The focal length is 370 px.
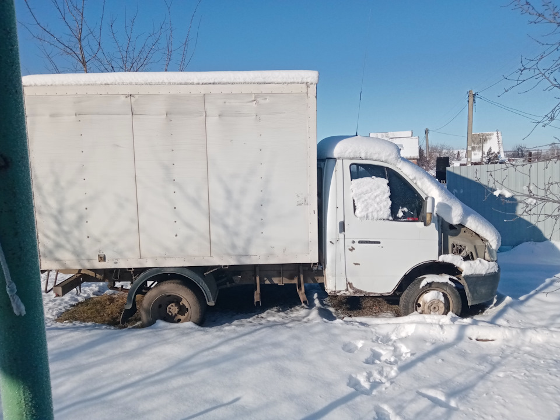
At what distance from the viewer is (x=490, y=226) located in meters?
5.19

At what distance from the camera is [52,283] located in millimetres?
7855

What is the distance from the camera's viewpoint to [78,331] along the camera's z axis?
4.62 m

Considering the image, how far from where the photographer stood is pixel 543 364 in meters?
3.84

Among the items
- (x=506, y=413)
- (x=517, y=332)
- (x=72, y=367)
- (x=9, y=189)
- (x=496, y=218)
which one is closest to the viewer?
(x=9, y=189)

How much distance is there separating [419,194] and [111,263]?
4070 mm

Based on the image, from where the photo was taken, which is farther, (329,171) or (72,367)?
(329,171)

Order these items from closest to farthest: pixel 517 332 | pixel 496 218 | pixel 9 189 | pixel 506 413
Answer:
pixel 9 189
pixel 506 413
pixel 517 332
pixel 496 218

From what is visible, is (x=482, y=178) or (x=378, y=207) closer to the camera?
(x=378, y=207)

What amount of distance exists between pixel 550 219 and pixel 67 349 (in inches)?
458

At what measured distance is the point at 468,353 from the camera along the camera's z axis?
4.11 m

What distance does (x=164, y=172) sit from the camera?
4.58 metres

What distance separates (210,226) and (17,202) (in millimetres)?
3435

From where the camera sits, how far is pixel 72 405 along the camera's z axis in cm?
305

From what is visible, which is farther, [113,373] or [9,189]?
[113,373]

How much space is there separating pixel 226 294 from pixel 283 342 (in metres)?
2.62

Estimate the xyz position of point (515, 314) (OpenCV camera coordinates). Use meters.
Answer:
(3.30, 1.46, 5.23)

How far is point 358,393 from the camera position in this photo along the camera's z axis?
3342 mm

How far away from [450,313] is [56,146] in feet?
17.9

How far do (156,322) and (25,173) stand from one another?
3.97 m

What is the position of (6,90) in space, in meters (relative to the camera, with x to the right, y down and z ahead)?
(-0.87, -0.38, 1.18)

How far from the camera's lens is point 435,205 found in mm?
4906

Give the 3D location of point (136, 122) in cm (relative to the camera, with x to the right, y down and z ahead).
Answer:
(-174, -106, 453)
